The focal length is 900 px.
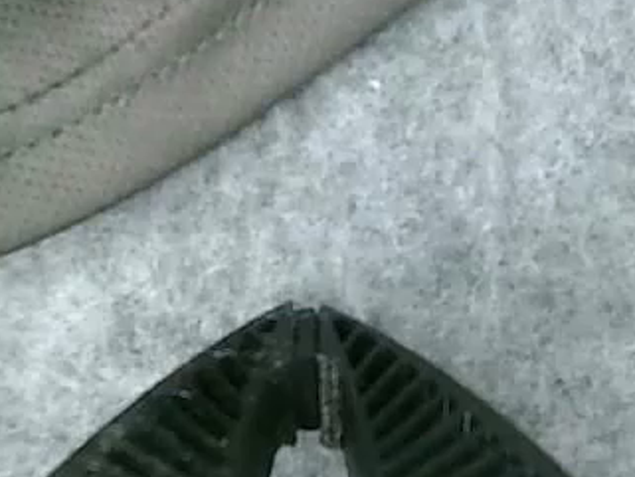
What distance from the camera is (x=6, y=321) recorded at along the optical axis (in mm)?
124

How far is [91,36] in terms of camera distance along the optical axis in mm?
113

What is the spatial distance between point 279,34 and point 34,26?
1.19 inches

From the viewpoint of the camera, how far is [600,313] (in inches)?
4.73

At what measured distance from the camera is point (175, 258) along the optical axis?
121 millimetres

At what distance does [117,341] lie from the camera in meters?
0.124

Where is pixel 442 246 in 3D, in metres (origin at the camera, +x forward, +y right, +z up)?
(0.119, 0.017, -0.001)

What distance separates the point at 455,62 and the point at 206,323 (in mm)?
48

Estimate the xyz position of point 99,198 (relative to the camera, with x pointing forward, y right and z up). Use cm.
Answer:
(11.8, -2.8, 0.5)

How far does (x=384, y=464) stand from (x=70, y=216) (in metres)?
0.052

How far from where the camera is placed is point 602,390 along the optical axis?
4.81 inches

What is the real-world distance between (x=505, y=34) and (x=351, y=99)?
0.071 feet

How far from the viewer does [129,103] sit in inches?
4.49

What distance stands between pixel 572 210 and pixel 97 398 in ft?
0.226

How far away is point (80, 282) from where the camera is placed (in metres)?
0.123

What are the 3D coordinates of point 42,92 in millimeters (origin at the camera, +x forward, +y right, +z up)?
(114, -34, 18)

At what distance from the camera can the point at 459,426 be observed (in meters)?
0.102
